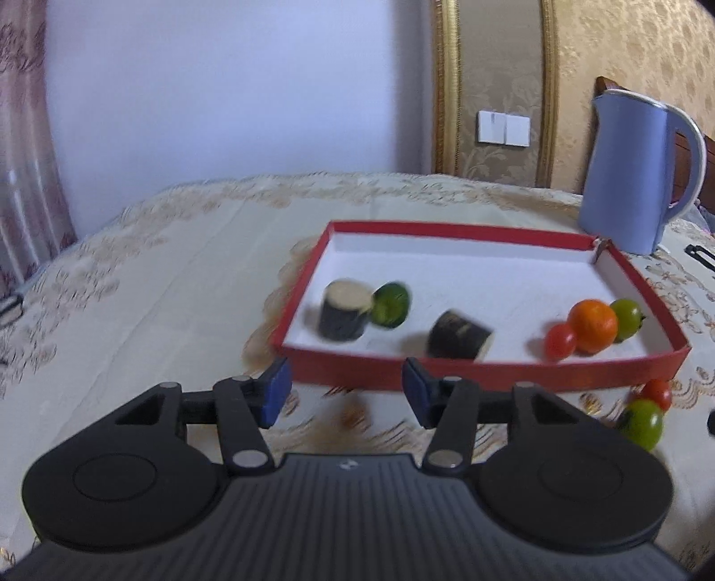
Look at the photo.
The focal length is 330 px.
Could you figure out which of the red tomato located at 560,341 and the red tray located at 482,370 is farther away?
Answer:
the red tomato
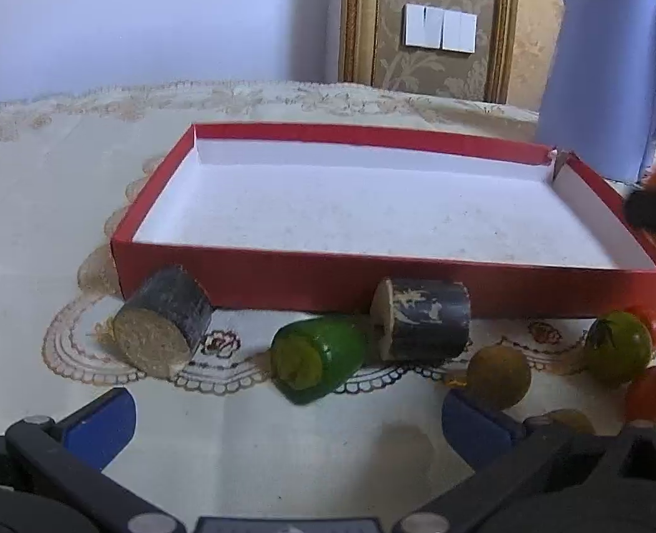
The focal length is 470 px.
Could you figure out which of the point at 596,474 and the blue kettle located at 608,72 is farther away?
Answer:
the blue kettle located at 608,72
